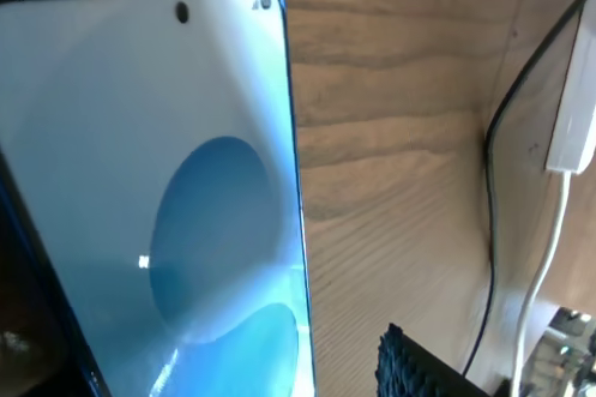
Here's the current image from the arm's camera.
fingertip aim correction toward the phone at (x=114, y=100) = Left 2 centimetres; up 6 centimetres.
